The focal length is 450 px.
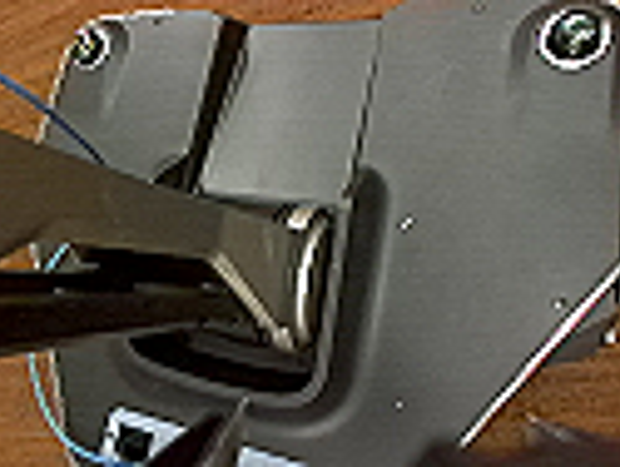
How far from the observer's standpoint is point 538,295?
36.7cm

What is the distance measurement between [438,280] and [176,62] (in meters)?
0.391

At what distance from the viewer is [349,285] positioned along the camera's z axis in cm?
40.5

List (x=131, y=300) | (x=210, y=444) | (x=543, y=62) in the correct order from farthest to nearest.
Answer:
(x=543, y=62), (x=131, y=300), (x=210, y=444)

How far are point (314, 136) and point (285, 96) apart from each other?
0.231 ft

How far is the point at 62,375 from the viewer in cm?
51.4

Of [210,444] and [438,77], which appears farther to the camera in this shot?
[438,77]

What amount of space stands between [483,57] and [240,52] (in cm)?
28.6

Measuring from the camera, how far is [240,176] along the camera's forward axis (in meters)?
0.497

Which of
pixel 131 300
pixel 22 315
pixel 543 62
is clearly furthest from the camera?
pixel 543 62

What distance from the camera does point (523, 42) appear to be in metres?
0.414

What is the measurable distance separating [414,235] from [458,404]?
5.72 inches

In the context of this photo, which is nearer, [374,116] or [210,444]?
[210,444]

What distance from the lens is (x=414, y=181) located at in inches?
16.28

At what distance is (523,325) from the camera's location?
36.4 cm

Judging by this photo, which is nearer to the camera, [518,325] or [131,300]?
[131,300]

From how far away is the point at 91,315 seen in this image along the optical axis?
21.4 cm

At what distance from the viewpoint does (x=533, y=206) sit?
1.258 feet

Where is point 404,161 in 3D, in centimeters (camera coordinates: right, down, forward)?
(8.9, -6.8, 42.0)

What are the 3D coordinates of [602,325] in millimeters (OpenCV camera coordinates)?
(240, 76, 364)

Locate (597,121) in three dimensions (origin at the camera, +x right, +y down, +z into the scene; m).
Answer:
(0.248, -0.096, 0.382)

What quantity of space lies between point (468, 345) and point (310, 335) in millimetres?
134

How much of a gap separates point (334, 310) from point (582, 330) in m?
0.202
